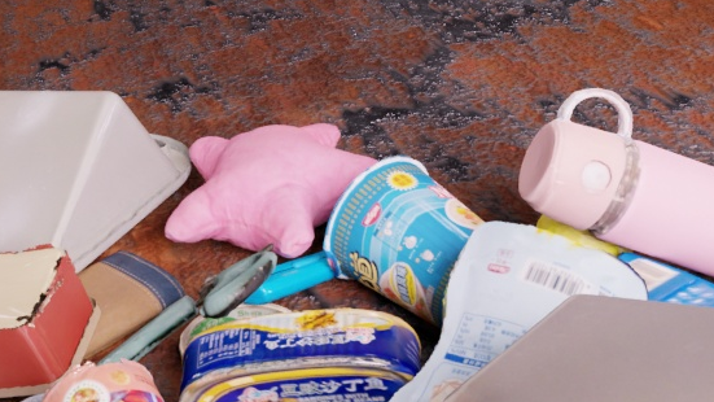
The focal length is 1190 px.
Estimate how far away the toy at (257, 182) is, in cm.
91.9
